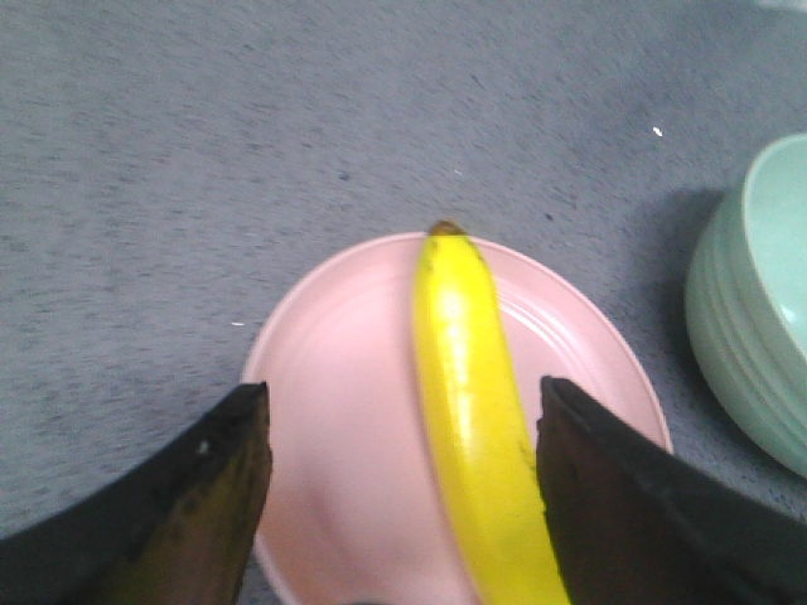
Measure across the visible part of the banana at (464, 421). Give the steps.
True span ≈ 3.9 cm
Endpoints: (427, 430), (521, 408)
Apparent span = sqrt((521 - 427)^2 + (430 - 408)^2) = 97 px
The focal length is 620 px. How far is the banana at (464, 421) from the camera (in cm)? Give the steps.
Depth = focal length * true span / apparent span = 620 * 3.9 / 97 = 24.9 cm
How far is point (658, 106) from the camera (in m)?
0.465
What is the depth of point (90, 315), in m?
0.262
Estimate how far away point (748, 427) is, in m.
0.293
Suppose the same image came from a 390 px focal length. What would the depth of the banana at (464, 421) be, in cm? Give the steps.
Depth = focal length * true span / apparent span = 390 * 3.9 / 97 = 15.7 cm
